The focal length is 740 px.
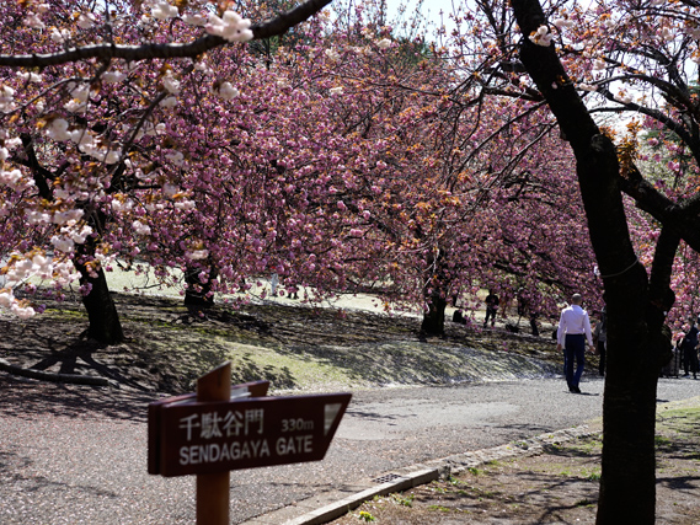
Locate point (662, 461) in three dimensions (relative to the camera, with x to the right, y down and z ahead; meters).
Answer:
(3.71, 2.37, 8.75)

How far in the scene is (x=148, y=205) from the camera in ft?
17.8

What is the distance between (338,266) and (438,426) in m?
4.75

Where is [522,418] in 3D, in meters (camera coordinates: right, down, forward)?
(2.69, 2.44, 11.56)

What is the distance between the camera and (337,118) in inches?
735

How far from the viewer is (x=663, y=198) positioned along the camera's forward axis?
610 cm

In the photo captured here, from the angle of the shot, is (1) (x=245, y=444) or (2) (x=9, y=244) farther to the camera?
(2) (x=9, y=244)

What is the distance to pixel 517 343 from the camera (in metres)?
23.7

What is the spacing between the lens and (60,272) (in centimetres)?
447

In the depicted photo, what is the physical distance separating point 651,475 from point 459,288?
14.2 meters

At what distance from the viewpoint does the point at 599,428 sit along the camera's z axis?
10935mm

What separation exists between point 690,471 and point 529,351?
14.1 m

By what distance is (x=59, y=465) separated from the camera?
689 centimetres

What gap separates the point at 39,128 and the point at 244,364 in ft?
32.2

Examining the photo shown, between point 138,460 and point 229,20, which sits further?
point 138,460

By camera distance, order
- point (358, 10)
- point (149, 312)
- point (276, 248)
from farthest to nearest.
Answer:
point (358, 10), point (149, 312), point (276, 248)

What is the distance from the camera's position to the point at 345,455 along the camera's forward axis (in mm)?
8135

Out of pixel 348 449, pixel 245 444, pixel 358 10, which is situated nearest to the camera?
pixel 245 444

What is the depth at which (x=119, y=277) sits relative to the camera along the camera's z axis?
31658 millimetres

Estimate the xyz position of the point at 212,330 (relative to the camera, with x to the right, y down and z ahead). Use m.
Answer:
(-3.28, 1.61, 17.74)

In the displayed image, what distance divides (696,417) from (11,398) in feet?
35.3

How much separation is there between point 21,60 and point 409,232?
44.6 feet

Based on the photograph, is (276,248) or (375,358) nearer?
(276,248)
